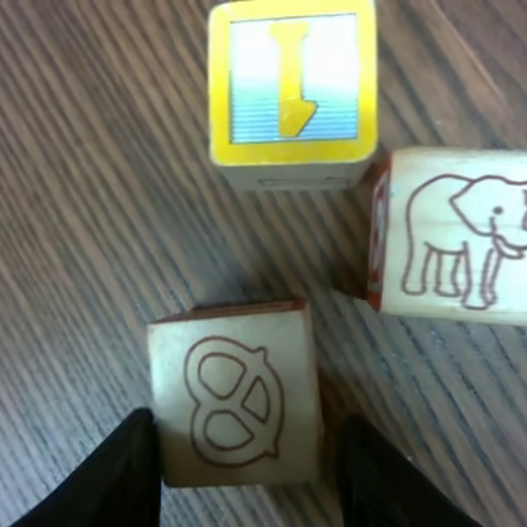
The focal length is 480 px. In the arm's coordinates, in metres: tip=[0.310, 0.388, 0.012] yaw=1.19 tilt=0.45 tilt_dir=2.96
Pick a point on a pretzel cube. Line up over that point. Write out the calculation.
Pretzel cube: at (233, 394)
Going straight down, the gripper lands at: (259, 436)
Error right in the picture ~ -0.004 m
Error up in the picture ~ 0.011 m
Picture right, in the arm's axes = (cos(yaw), sin(yaw)) = (cos(1.19), sin(1.19)) = (0.372, 0.928)
Picture up, in the arm's axes = (-sin(yaw), cos(yaw)) = (-0.928, 0.372)
Move = error right * picture right + error up * picture up = -0.004 * (0.372, 0.928) + 0.011 * (-0.928, 0.372) = (-0.012, 0.000) m
Goal = tip + move = (0.310, 0.388) + (-0.012, 0.000) = (0.298, 0.388) m
Length of the move = sqrt((-0.012)**2 + 0.000**2) = 0.012 m
Already lined up (within 0.02 m)? 0.012 < 0.02, so yes
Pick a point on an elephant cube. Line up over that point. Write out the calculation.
Elephant cube: at (473, 237)
Going straight down, the gripper lands at: (259, 436)
Error right in the picture ~ 0.036 m
Error up in the picture ~ 0.039 m
Picture right, in the arm's axes = (cos(yaw), sin(yaw)) = (cos(1.19), sin(1.19)) = (0.372, 0.928)
Picture up, in the arm's axes = (-sin(yaw), cos(yaw)) = (-0.928, 0.372)
Move = error right * picture right + error up * picture up = 0.036 * (0.372, 0.928) + 0.039 * (-0.928, 0.372) = (-0.023, 0.048) m
Goal = tip + move = (0.310, 0.388) + (-0.023, 0.048) = (0.287, 0.436) m
Length of the move = sqrt((-0.023)**2 + 0.048**2) = 0.053 m
Already lined up (within 0.02 m)? 0.053 >= 0.02, so no
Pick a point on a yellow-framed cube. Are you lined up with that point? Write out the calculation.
Yellow-framed cube: at (293, 91)
Going straight down, the gripper lands at: (259, 436)
Error right in the picture ~ 0.006 m
Error up in the picture ~ 0.065 m
Picture right, in the arm's axes = (cos(yaw), sin(yaw)) = (cos(1.19), sin(1.19)) = (0.372, 0.928)
Picture up, in the arm's axes = (-sin(yaw), cos(yaw)) = (-0.928, 0.372)
Move = error right * picture right + error up * picture up = 0.006 * (0.372, 0.928) + 0.065 * (-0.928, 0.372) = (-0.058, 0.030) m
Goal = tip + move = (0.310, 0.388) + (-0.058, 0.030) = (0.252, 0.418) m
Length of the move = sqrt((-0.058)**2 + 0.030**2) = 0.065 m
Lined up (within 0.02 m)? 0.065 >= 0.02, so no
